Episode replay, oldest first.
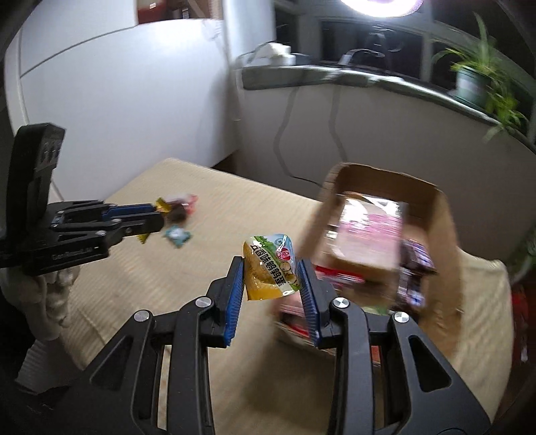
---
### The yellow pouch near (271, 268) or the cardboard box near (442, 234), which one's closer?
The yellow pouch

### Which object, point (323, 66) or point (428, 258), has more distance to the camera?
Point (323, 66)

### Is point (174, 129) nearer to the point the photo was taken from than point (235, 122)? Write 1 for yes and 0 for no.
1

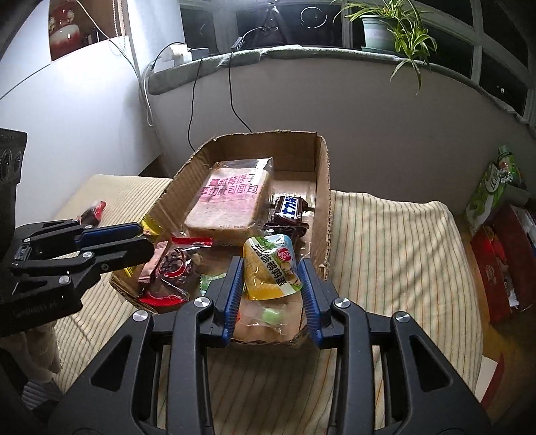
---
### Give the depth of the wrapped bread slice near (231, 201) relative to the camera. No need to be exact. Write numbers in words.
Twenty-three centimetres

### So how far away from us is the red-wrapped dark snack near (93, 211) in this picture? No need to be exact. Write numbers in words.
Twenty-seven centimetres

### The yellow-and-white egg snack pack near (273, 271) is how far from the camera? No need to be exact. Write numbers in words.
Eleven centimetres

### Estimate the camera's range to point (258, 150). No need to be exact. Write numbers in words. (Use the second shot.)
Thirty centimetres

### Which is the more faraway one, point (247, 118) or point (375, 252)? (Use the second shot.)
Point (247, 118)

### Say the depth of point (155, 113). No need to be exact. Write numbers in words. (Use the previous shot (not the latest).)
Forty-five centimetres

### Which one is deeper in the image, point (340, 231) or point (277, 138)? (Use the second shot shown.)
Point (277, 138)

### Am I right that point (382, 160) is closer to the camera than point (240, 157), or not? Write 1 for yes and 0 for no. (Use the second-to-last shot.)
1

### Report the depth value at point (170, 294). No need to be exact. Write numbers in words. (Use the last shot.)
Sixteen centimetres

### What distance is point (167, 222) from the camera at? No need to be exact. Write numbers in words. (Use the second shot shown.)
Twenty-two centimetres

